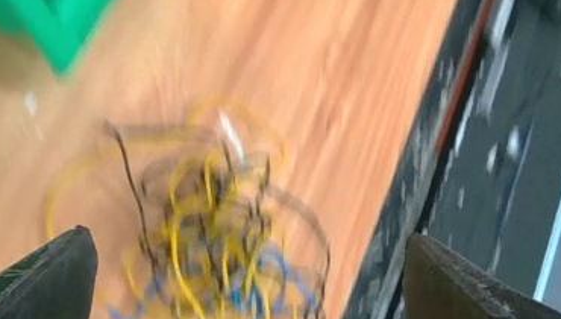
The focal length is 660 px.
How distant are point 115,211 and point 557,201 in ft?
1.124

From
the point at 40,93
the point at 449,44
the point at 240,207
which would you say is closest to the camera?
the point at 40,93

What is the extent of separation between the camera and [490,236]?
0.458m

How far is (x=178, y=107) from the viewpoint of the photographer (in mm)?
333

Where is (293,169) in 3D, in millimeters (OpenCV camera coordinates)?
(7, 6, 371)

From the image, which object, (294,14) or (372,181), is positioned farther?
(372,181)

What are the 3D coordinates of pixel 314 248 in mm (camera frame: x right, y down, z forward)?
(19, 51, 377)

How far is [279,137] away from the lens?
0.368 metres

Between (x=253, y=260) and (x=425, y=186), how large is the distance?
0.471ft

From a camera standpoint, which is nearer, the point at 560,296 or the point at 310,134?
the point at 310,134

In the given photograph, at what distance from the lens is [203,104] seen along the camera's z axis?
1.121 feet

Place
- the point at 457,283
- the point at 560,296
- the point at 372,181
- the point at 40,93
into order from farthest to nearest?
the point at 560,296 > the point at 372,181 > the point at 40,93 > the point at 457,283

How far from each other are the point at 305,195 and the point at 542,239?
0.696 ft

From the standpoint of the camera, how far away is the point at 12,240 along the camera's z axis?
0.285 m

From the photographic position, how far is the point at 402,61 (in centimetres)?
42.4

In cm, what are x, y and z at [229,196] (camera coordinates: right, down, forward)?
(-2.7, 2.0, 34.7)

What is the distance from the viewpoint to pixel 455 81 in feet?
1.486

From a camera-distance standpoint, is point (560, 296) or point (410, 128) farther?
point (560, 296)

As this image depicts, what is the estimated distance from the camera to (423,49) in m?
0.436

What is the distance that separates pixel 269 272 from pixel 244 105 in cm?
9.2

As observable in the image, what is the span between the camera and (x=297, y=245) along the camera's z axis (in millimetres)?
371

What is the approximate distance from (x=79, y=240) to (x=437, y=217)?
331mm

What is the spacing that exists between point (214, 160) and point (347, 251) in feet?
0.342
